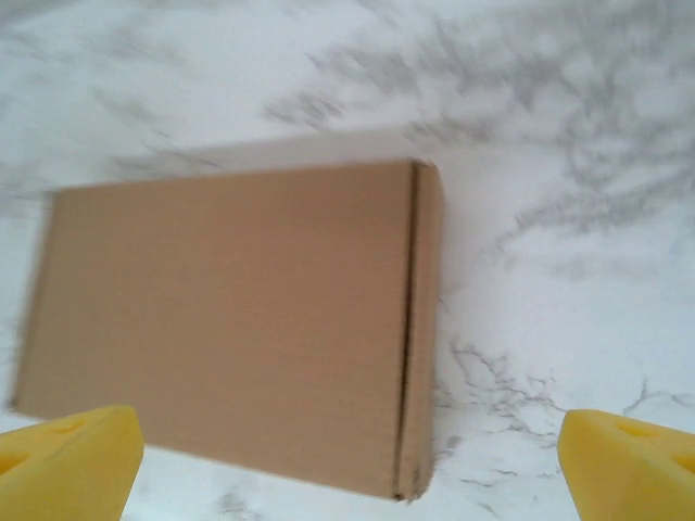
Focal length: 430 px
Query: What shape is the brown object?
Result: It is a flat rectangular box.
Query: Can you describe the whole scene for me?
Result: A plain brown cardboard box lies on a white surface with grey marble-like veining. Two yellow gripper fingers poke into view at the bottom left and bottom right corners. The picture is a little blurry, and nothing else is on the surface.
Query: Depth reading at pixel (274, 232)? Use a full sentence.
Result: By my estimate, pixel (274, 232) is 24 centimeters from the camera.
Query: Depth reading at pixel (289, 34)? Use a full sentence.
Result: By my estimate, pixel (289, 34) is 32 centimeters from the camera.
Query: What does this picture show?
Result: It shows a plain brown box on a white and grey marbled surface, with yellow gripper fingers at the lower corners.
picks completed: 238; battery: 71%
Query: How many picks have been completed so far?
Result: 238 picks have been completed.
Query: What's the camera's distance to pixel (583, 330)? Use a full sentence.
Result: In this image, the depth of pixel (583, 330) is roughly 22 centimeters.
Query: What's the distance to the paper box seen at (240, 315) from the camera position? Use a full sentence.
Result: The distance between the camera and the paper box seen at (240, 315) comes out to 24 centimeters.
